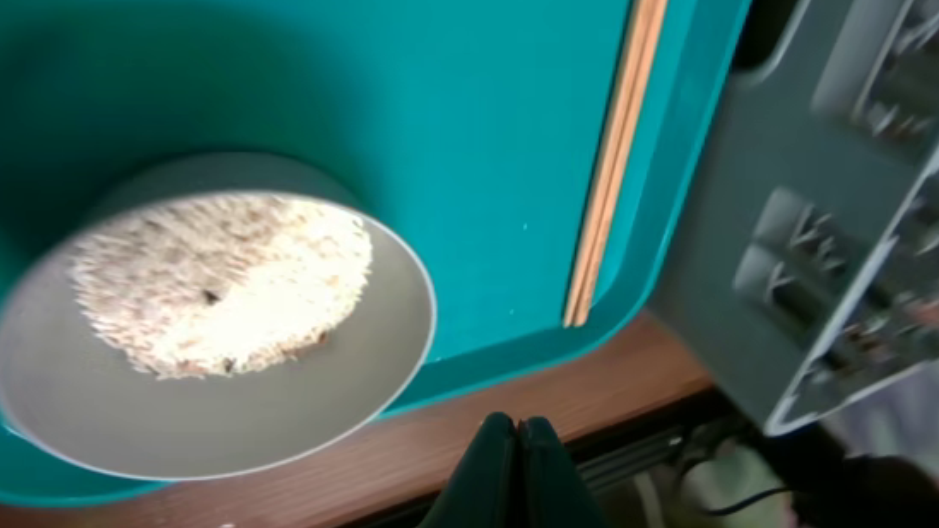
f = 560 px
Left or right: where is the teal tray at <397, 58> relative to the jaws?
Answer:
Left
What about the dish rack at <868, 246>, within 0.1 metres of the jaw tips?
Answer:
No
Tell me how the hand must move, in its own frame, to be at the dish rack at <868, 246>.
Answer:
134 millimetres to the right / 22 millimetres down / 118 millimetres forward
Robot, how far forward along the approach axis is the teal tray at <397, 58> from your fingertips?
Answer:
122 millimetres
